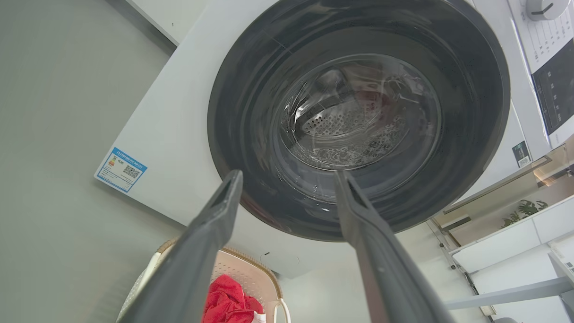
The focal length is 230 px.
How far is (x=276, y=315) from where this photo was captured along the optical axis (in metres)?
0.491

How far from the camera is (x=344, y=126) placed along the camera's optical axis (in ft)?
1.505

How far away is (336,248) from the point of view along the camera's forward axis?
0.616 m

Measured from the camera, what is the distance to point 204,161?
46.9cm

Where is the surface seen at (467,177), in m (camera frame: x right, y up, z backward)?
(0.339, -0.030, -0.424)

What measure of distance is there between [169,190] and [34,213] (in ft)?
0.758

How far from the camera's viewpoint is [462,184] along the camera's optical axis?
43.4 cm

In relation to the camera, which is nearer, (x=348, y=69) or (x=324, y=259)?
(x=348, y=69)

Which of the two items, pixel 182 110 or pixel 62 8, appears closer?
pixel 182 110

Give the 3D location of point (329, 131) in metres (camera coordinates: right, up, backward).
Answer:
(0.087, 0.059, -0.469)

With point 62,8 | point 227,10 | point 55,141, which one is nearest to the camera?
point 227,10

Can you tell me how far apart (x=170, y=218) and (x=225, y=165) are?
0.887 feet

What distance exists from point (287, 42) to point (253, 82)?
7.7 cm

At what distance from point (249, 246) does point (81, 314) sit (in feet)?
1.218

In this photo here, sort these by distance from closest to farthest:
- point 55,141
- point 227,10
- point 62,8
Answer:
point 227,10 < point 55,141 < point 62,8

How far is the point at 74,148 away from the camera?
0.490 m

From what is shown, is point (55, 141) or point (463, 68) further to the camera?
point (55, 141)

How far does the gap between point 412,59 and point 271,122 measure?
9.39 inches

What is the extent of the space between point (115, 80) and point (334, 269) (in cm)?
112.0

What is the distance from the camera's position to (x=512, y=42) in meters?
0.318

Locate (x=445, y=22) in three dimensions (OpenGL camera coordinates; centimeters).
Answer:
(19.9, 17.5, -28.7)

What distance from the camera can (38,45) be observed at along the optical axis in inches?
21.20

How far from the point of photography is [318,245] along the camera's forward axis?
609 millimetres
